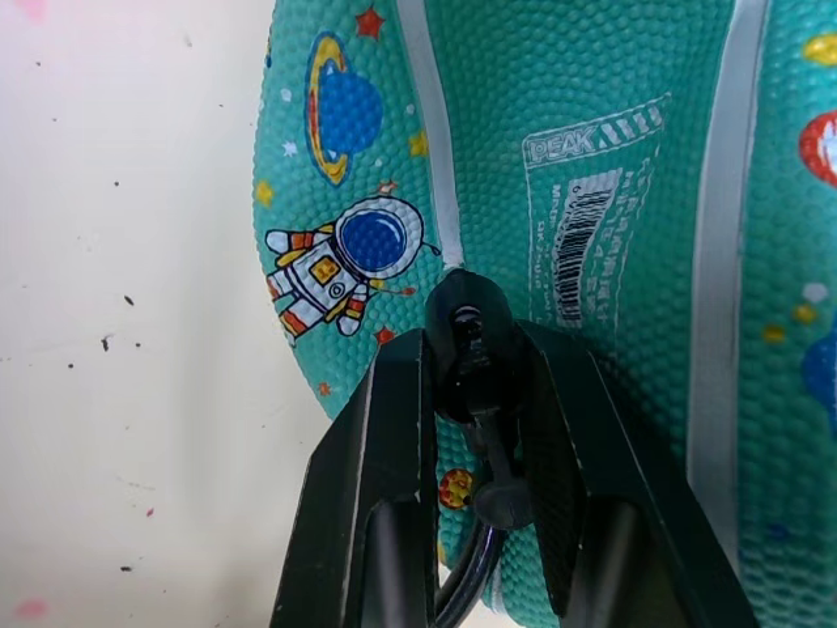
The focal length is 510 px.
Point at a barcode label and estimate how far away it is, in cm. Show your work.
Pixel: (591, 195)
Edges: (558, 313), (596, 174)
Span in pixels = √((596 − 558)² + (313 − 174)²) = 144 px
Real span ≈ 2.8 cm
Depth = focal length × real span / span in pixels = 510 × 2.8 / 144 = 9.9 cm
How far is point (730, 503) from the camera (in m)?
0.068
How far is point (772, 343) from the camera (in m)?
0.065
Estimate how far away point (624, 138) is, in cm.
9.6
